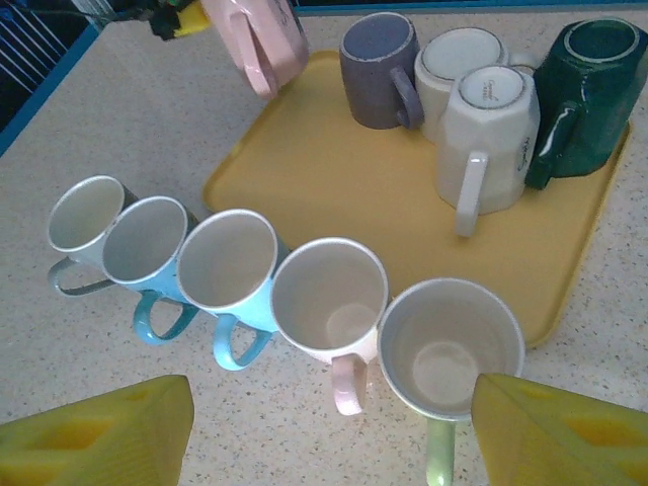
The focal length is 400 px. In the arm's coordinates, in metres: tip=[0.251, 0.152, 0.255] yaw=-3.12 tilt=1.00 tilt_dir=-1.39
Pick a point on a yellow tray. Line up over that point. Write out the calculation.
Yellow tray: at (305, 172)
Going straight down, the gripper lands at: (408, 448)
Error right in the picture ~ -0.085 m
Error up in the picture ~ 0.277 m
Picture right, in the arm's axes = (cos(yaw), sin(yaw)) = (cos(-3.12), sin(-3.12)) = (-1.000, -0.022)
Picture up, in the arm's axes = (-sin(yaw), cos(yaw)) = (0.022, -1.000)
Move = error right * picture right + error up * picture up = -0.085 * (-1.000, -0.022) + 0.277 * (0.022, -1.000) = (0.091, -0.275) m
Target = tip + move = (0.251, 0.152) + (0.091, -0.275) = (0.342, -0.123) m
Length of the move = sqrt(0.091**2 + (-0.275)**2) = 0.290 m
Already lined up (within 0.02 m)? 0.290 >= 0.02, so no
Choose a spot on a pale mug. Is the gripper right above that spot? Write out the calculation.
Pale mug: at (450, 349)
Going straight down, the gripper lands at: (408, 448)
Error right in the picture ~ 0.041 m
Error up in the picture ~ 0.071 m
Picture right, in the arm's axes = (cos(yaw), sin(yaw)) = (cos(-3.12), sin(-3.12)) = (-1.000, -0.022)
Picture up, in the arm's axes = (-sin(yaw), cos(yaw)) = (0.022, -1.000)
Move = error right * picture right + error up * picture up = 0.041 * (-1.000, -0.022) + 0.071 * (0.022, -1.000) = (-0.039, -0.072) m
Target = tip + move = (0.251, 0.152) + (-0.039, -0.072) = (0.212, 0.080) m
Length of the move = sqrt((-0.039)**2 + (-0.072)**2) = 0.082 m
Lined up (within 0.02 m)? 0.082 >= 0.02, so no
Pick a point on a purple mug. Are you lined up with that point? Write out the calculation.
Purple mug: at (379, 62)
Going straight down, the gripper lands at: (408, 448)
Error right in the picture ~ 0.013 m, after correcting for the viewing angle (in raw pixels, the point is left of the landing spot)
Error up in the picture ~ 0.321 m
Picture right, in the arm's axes = (cos(yaw), sin(yaw)) = (cos(-3.12), sin(-3.12)) = (-1.000, -0.022)
Picture up, in the arm's axes = (-sin(yaw), cos(yaw)) = (0.022, -1.000)
Move = error right * picture right + error up * picture up = 0.013 * (-1.000, -0.022) + 0.321 * (0.022, -1.000) = (-0.006, -0.321) m
Target = tip + move = (0.251, 0.152) + (-0.006, -0.321) = (0.245, -0.169) m
Length of the move = sqrt((-0.006)**2 + (-0.321)**2) = 0.321 m
Lined up (within 0.02 m)? 0.321 >= 0.02, so no
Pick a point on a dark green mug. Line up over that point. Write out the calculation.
Dark green mug: at (592, 67)
Going straight down, the gripper lands at: (408, 448)
Error right in the picture ~ 0.163 m
Error up in the picture ~ 0.234 m
Picture right, in the arm's axes = (cos(yaw), sin(yaw)) = (cos(-3.12), sin(-3.12)) = (-1.000, -0.022)
Picture up, in the arm's axes = (-sin(yaw), cos(yaw)) = (0.022, -1.000)
Move = error right * picture right + error up * picture up = 0.163 * (-1.000, -0.022) + 0.234 * (0.022, -1.000) = (-0.158, -0.238) m
Target = tip + move = (0.251, 0.152) + (-0.158, -0.238) = (0.093, -0.086) m
Length of the move = sqrt((-0.158)**2 + (-0.238)**2) = 0.286 m
Already lined up (within 0.02 m)? 0.286 >= 0.02, so no
